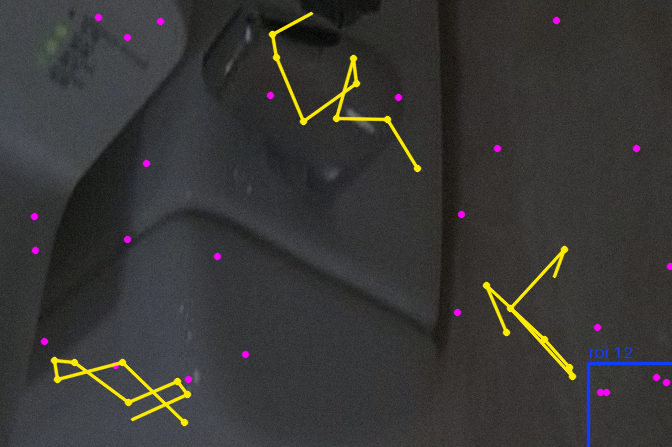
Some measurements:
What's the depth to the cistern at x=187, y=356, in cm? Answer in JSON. {"value_cm": 20.9}
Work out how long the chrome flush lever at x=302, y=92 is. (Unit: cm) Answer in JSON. {"value_cm": 7.3}
